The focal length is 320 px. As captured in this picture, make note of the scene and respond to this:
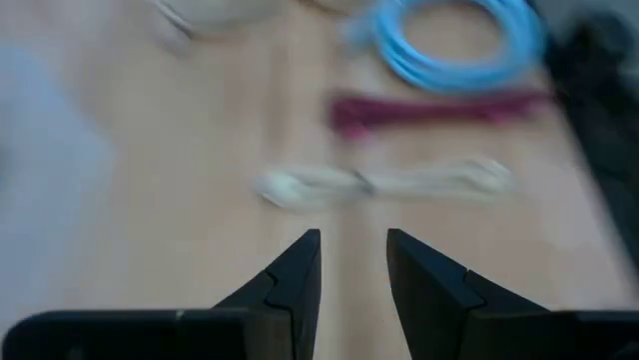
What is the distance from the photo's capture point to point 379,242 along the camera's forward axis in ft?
0.715

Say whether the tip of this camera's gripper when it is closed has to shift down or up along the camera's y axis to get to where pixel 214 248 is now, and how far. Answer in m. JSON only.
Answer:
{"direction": "down", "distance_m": 0.025}

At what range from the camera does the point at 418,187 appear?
231 millimetres

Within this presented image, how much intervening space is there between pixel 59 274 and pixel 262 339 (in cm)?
24.7

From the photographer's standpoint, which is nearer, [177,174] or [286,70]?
[177,174]

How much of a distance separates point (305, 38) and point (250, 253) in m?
0.207

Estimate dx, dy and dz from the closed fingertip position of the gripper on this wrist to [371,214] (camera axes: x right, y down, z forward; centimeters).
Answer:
(2.5, 0.3, 11.8)

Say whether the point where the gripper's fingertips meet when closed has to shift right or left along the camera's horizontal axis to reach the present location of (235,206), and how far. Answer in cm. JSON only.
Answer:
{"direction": "left", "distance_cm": 7.3}

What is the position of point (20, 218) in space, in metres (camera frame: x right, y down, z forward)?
(-0.222, 0.026, 0.235)

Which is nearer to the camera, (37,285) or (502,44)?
(37,285)

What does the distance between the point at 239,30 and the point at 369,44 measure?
0.129 meters

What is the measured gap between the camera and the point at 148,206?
236 millimetres

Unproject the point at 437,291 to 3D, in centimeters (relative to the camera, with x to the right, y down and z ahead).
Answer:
(2.5, 2.3, 6.9)

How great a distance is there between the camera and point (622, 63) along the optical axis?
217mm

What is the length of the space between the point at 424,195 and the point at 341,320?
0.335ft

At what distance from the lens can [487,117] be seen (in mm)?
249

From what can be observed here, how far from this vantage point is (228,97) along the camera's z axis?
27.8 cm

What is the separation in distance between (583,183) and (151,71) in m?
0.367

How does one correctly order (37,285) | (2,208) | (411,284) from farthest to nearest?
(2,208) → (37,285) → (411,284)

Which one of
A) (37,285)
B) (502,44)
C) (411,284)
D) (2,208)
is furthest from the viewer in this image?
(502,44)

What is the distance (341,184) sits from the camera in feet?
0.758

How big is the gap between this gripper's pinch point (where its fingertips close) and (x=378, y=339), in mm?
113

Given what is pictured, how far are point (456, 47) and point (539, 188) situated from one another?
0.147 meters

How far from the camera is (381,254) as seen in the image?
0.214 meters

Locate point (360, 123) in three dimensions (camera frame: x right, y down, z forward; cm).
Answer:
(3.0, -4.7, 25.3)

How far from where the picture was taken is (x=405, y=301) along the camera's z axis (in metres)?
0.087

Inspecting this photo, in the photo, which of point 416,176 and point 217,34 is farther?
point 217,34
